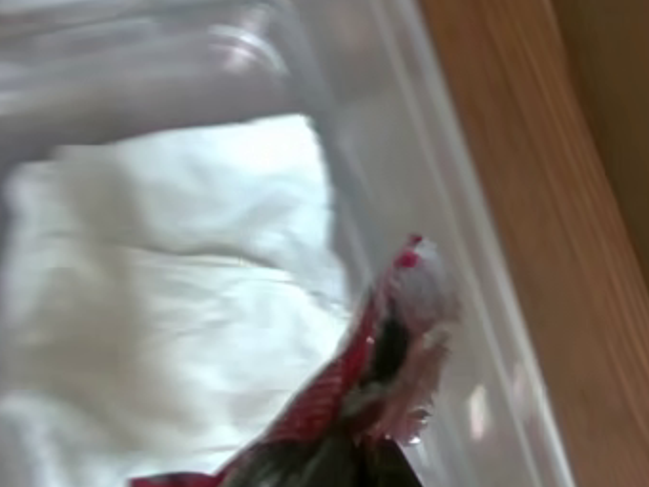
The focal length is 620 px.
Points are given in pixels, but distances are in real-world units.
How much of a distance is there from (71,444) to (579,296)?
0.287 metres

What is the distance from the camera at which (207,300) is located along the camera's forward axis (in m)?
0.265

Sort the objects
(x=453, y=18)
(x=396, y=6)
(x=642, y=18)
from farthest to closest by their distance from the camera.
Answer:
(x=453, y=18), (x=642, y=18), (x=396, y=6)

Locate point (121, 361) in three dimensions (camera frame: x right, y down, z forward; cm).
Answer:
(-7.8, 4.6, 24.4)

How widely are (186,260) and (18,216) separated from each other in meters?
0.069

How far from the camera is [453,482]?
32.5cm

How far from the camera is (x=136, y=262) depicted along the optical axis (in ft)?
0.860

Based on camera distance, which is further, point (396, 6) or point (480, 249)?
point (480, 249)

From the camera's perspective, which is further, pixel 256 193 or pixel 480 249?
pixel 480 249

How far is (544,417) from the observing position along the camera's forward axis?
1.151 feet

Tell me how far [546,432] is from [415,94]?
0.221 meters

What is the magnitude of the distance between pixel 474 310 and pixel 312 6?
0.182 metres

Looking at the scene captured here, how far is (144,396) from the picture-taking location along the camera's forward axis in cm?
24.3

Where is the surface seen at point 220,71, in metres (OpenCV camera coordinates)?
(-0.051, -0.085, 0.310)

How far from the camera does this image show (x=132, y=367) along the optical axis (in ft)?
0.808

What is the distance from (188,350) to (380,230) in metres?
0.118

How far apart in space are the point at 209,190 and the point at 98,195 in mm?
47

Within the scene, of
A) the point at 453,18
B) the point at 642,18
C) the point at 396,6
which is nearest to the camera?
the point at 396,6

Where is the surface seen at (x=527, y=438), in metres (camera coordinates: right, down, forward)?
(0.116, 0.111, 0.346)

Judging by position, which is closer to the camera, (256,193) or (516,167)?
(256,193)

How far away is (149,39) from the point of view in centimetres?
29.7

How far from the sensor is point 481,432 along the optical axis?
0.337 meters

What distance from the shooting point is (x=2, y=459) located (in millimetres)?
257
